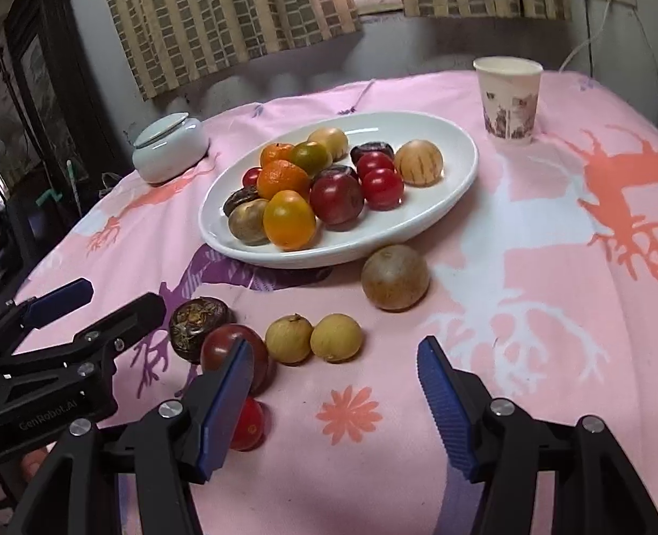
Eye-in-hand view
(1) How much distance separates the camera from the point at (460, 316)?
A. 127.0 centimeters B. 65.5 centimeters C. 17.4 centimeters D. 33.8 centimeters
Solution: C
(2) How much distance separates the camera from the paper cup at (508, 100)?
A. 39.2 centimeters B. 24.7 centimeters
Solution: B
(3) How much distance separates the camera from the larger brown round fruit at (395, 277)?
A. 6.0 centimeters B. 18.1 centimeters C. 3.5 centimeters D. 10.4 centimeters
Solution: B
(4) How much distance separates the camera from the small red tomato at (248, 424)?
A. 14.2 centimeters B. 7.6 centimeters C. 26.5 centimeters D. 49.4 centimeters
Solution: A
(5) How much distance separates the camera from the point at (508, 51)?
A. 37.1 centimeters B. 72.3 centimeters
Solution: B
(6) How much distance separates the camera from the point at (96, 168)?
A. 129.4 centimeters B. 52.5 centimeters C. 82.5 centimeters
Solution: A
